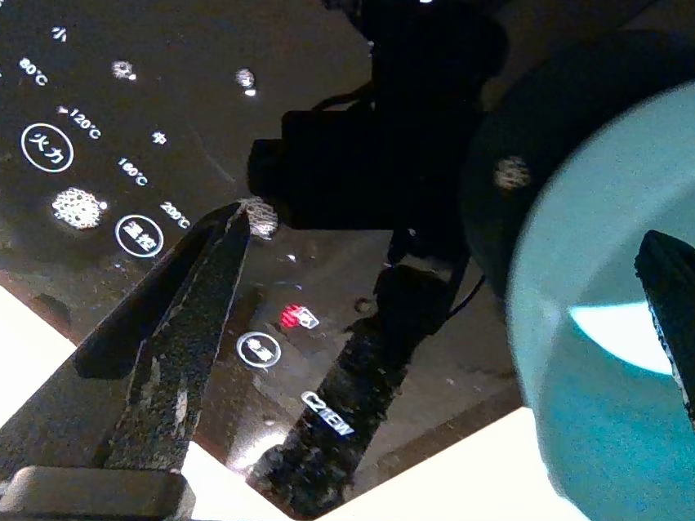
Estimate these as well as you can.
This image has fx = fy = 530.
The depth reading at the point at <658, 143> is 92 millimeters.
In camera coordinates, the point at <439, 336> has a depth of 153 millimeters.
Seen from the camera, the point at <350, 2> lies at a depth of 115 millimeters.
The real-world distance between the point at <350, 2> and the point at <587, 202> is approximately 66 millimeters.
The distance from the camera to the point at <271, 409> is 171 millimeters.
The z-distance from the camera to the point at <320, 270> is 146 millimeters.
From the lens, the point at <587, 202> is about 100 millimeters away.
